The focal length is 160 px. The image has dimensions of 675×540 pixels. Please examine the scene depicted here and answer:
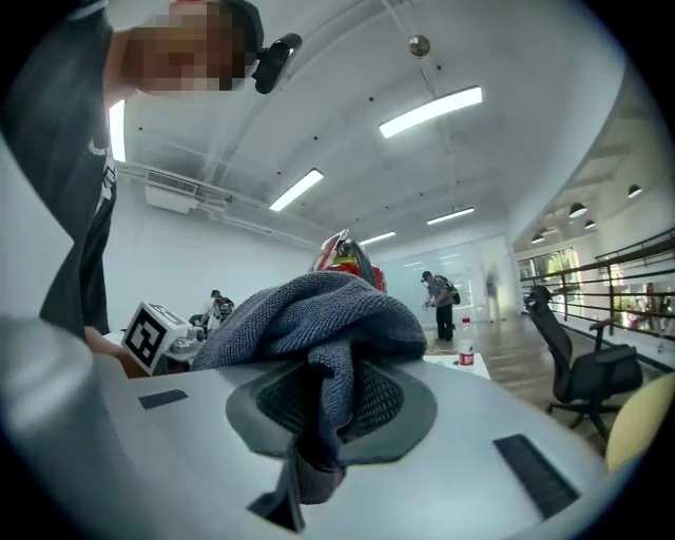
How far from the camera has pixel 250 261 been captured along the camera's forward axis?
11.299 feet

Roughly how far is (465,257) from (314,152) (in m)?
4.753

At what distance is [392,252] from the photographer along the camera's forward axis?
17.621 feet

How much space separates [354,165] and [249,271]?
3.258 meters

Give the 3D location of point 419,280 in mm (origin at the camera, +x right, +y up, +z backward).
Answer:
(2662, -397, -4668)

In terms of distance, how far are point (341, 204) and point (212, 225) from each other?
3228 mm

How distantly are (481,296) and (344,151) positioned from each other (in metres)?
4.957

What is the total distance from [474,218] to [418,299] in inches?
119.74

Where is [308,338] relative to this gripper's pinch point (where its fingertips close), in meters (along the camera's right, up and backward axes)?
(-0.007, 0.014, 0.024)

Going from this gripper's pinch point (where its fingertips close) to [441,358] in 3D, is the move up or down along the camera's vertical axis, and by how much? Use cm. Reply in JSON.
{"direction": "down", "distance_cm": 40.4}

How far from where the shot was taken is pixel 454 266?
406.3cm

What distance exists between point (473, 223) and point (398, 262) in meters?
2.697

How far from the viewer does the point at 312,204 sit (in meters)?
4.137

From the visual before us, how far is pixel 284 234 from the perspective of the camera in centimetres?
381.3

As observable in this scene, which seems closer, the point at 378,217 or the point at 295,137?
the point at 295,137

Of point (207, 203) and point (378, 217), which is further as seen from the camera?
point (378, 217)

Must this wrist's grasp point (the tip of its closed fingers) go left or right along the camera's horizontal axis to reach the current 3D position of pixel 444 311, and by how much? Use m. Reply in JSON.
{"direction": "right", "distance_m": 2.252}

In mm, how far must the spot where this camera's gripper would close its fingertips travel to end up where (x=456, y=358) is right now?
872

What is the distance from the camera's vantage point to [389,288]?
5213 mm

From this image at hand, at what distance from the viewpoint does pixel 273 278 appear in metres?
3.827

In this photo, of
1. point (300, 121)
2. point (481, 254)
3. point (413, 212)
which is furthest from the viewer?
point (413, 212)

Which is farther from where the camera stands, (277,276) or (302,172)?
(277,276)

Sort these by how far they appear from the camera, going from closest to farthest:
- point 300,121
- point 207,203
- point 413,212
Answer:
point 300,121 < point 207,203 < point 413,212

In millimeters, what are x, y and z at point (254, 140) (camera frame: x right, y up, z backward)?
(-1309, 2077, -2041)

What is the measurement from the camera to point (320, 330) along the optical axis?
8.3 cm

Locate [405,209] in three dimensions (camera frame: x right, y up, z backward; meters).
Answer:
(2.128, 1.749, -4.407)

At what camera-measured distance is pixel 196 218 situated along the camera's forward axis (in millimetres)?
2619
